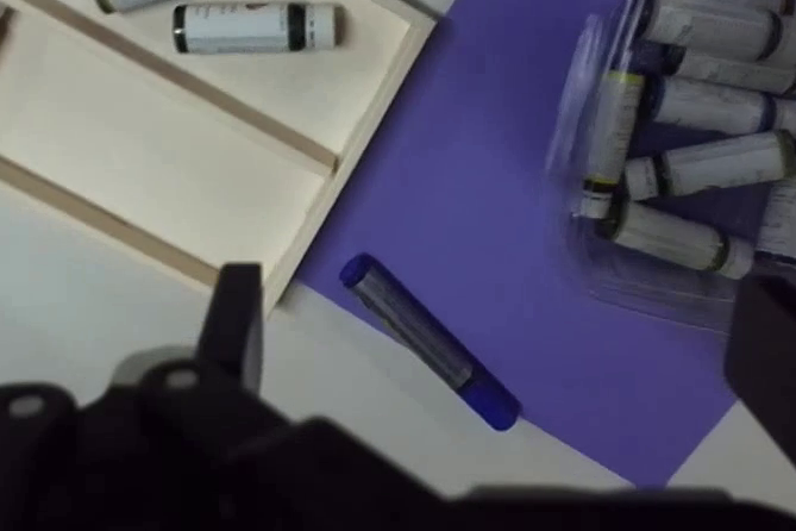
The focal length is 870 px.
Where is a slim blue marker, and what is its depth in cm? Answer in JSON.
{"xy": [427, 338], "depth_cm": 46.8}
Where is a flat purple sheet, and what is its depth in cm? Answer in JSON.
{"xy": [483, 162], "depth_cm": 46.1}
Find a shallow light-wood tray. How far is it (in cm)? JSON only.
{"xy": [119, 150], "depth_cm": 45.8}
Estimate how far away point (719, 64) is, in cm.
42.1
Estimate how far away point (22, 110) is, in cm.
45.3
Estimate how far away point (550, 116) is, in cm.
45.4
